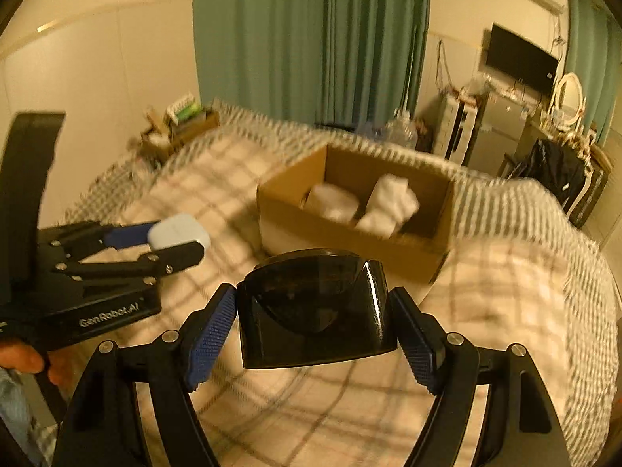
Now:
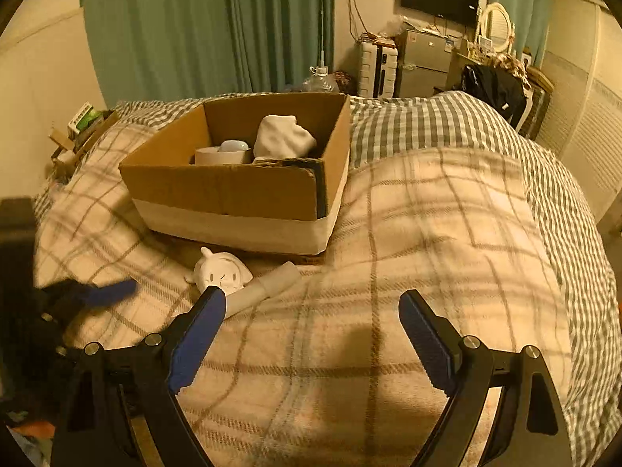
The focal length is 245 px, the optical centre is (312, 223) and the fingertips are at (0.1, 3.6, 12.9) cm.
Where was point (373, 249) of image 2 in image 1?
[452, 314]
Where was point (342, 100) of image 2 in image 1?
[447, 180]
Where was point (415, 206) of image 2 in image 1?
[485, 285]
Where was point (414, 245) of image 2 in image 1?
[480, 316]
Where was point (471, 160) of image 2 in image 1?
[531, 253]
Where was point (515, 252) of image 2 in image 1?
[545, 333]
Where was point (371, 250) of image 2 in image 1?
[451, 314]
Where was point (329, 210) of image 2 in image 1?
[434, 280]
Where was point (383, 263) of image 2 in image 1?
[458, 326]
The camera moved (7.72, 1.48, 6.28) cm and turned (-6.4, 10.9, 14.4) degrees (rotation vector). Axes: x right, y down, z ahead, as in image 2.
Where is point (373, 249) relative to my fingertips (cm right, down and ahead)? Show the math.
In image 1: (452, 314)
Lens distortion: too large to triangulate
Estimated depth ≈ 20.5 cm
Right of the camera ≈ 5.2 cm
Down from the camera ≈ 2.3 cm
From the fingertips = (right, down, depth) − fingertips = (5.2, 2.3, 20.5) − (0.1, 3.6, 12.9) = (5.1, -1.3, 7.6) cm
If I closed now, would that point be between the fingertips? no
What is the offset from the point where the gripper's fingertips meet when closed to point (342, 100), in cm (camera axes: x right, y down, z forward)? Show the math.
In image 1: (447, 180)
Lens distortion: too large to triangulate
Estimated depth ≈ 28.4 cm
Right of the camera ≈ 3.7 cm
Down from the camera ≈ -15.6 cm
From the fingertips = (right, down, depth) − fingertips = (3.7, -15.6, 28.4) − (0.1, 3.6, 12.9) = (3.6, -19.2, 15.5) cm
If I closed now, would that point be between the fingertips? no
